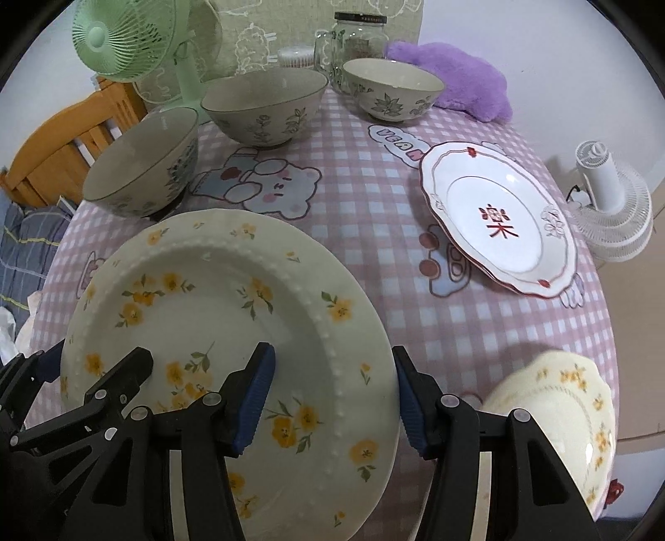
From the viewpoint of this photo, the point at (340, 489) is 7.9 cm away.
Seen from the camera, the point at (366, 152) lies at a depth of 24.2 cm.
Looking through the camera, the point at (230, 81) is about 20.5 cm away.
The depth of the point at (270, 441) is 10.9 cm.
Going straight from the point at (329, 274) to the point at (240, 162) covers 19.6 cm.
